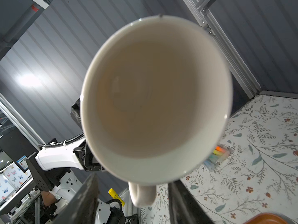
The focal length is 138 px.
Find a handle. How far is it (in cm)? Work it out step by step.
Pixel: (142, 194)
Endpoints: (130, 194), (155, 197)
Apparent size = √((155 − 130)² + (197 − 194)²) = 25 px
True size ≈ 1.7 cm
Distance from the camera = focal length × true size ÷ apparent size = 138 × 1.7 ÷ 25 = 9.4 cm
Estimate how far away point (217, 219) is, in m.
0.372
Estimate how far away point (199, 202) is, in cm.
44.0
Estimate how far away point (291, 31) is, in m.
0.408
